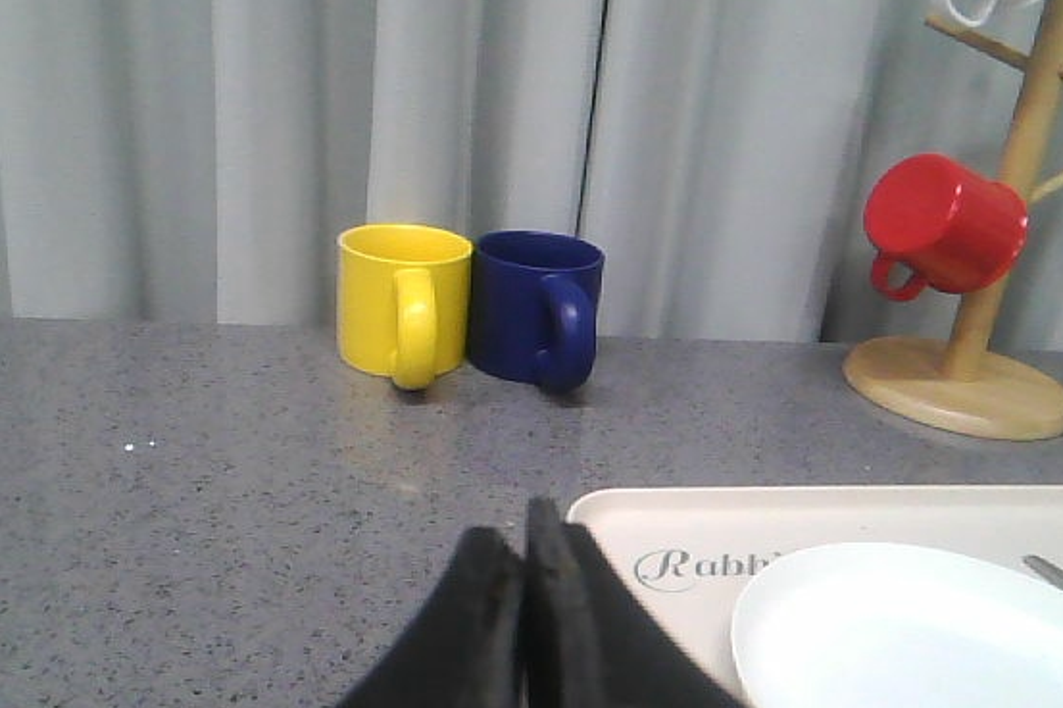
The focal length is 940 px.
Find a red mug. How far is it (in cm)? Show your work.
Location: (939, 222)
Opposite edges: (938, 154), (954, 294)
Size in pixels = √((954 − 938)² + (294 − 154)²) = 141 px
Actual size ≈ 8.7 cm
Distance from the camera = focal length × actual size / size in pixels = 940 × 8.7 / 141 = 58.0 cm
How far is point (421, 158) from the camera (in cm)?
64.7
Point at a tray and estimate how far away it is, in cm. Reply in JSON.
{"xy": [687, 549], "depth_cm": 45.7}
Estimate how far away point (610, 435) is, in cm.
56.6
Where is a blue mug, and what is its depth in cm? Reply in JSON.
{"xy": [533, 301], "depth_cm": 59.5}
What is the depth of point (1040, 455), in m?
0.594
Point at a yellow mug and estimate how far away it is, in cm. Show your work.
Location: (400, 304)
Opposite edges: (337, 304), (465, 308)
Size in pixels = √((465 − 337)² + (308 − 304)²) = 128 px
Actual size ≈ 8.4 cm
Distance from the camera = focal length × actual size / size in pixels = 940 × 8.4 / 128 = 61.7 cm
